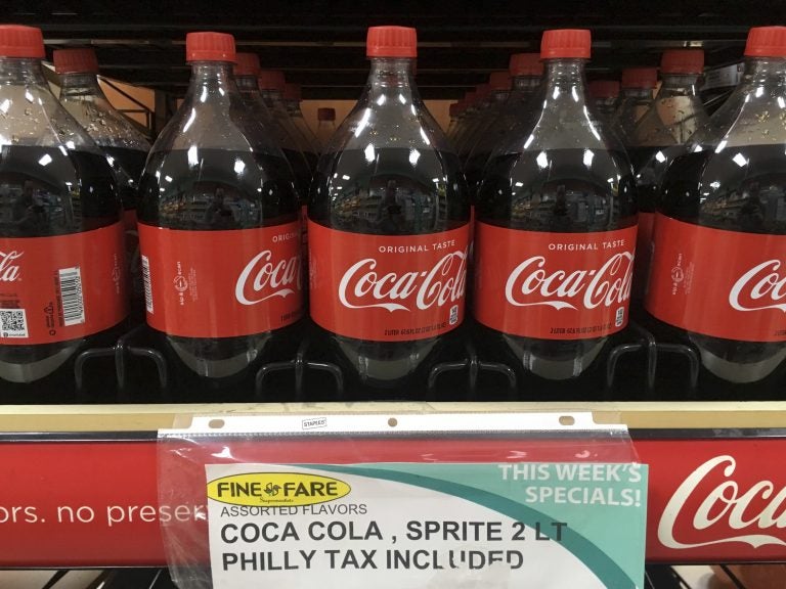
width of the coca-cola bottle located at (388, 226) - 11 cm
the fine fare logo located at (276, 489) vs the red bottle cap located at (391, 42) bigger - The fine fare logo
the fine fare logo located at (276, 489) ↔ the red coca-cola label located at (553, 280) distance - 23 cm
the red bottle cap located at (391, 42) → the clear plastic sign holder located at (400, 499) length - 31 cm
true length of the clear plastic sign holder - 32 cm
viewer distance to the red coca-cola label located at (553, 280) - 66 cm
